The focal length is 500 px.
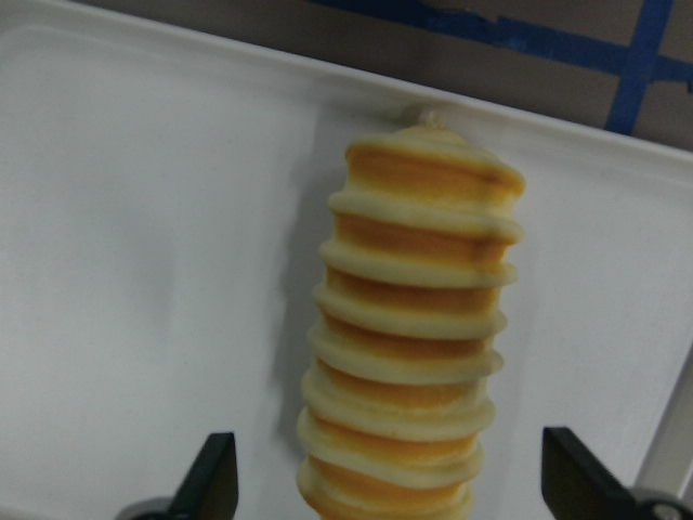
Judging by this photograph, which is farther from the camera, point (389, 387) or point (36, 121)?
point (36, 121)

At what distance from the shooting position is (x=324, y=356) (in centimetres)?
15.8

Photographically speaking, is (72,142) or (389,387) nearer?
(389,387)

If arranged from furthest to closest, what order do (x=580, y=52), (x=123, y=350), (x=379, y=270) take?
1. (x=123, y=350)
2. (x=580, y=52)
3. (x=379, y=270)

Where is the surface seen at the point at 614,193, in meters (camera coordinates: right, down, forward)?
(0.097, -0.024, 0.183)

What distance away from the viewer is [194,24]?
18.2 centimetres

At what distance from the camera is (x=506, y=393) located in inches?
7.89

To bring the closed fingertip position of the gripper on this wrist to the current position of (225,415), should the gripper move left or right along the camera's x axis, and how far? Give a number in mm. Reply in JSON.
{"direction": "left", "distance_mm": 63}

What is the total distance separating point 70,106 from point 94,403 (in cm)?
12.1

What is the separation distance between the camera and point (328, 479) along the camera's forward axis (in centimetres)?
15.9

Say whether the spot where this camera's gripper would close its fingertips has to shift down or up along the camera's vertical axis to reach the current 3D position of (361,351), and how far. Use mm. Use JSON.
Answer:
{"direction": "up", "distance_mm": 30}

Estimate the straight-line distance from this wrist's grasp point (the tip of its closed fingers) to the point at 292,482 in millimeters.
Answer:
77

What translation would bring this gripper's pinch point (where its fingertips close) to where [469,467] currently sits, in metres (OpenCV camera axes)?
(0.027, 0.010, 0.003)

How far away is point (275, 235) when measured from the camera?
195 mm

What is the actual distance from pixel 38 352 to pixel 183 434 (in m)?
0.069

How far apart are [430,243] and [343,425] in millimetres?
62

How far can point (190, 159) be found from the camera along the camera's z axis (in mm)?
190

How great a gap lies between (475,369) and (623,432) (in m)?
0.090

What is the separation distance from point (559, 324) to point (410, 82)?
0.350 ft

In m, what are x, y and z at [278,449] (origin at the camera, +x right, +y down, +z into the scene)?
(-0.030, 0.080, 0.214)

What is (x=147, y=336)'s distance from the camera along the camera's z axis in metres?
0.206

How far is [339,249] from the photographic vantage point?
0.513 ft

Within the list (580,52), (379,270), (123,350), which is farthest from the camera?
(123,350)

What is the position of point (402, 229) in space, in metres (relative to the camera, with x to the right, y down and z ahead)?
(0.016, -0.009, 0.148)

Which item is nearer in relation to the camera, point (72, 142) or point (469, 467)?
point (469, 467)

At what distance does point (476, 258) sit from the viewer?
152 millimetres

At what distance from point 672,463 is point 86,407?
243mm
